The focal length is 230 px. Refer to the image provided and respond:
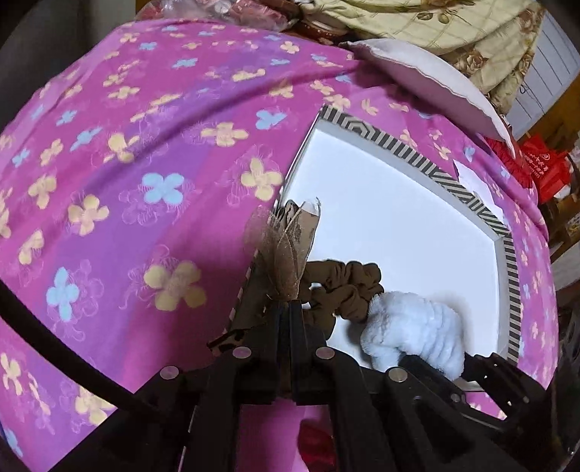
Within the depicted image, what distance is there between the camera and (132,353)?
0.115 meters

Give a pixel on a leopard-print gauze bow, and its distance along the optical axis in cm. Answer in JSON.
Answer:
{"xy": [287, 247], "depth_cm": 13.3}

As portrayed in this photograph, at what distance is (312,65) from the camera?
30.1 centimetres

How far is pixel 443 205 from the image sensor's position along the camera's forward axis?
24.9 cm

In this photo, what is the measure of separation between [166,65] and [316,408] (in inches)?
17.97

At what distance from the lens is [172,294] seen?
0.458 feet

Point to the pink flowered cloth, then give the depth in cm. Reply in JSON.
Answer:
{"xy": [135, 163], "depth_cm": 16.8}

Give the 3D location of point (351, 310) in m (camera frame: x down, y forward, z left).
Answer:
(0.050, 0.149, -0.042)

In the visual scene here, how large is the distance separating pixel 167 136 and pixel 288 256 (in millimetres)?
165

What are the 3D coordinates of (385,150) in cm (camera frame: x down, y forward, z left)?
(-9.6, 23.2, -10.6)

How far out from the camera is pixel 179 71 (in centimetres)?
25.1

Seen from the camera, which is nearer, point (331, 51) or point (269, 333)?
point (269, 333)

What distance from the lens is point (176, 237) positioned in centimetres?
15.6

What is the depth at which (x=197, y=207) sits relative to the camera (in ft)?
0.559

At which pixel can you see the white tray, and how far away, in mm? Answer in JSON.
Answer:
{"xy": [401, 220], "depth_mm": 217}

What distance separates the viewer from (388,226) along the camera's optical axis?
0.684 feet

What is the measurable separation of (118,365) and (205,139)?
0.671 ft

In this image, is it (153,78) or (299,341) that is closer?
(299,341)

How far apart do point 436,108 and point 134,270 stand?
1.845 ft

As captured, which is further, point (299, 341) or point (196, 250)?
point (196, 250)
